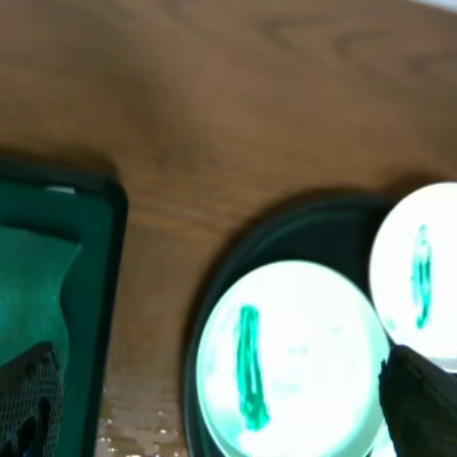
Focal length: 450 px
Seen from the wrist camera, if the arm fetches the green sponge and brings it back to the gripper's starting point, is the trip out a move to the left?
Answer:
yes
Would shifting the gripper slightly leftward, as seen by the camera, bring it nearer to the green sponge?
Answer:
yes
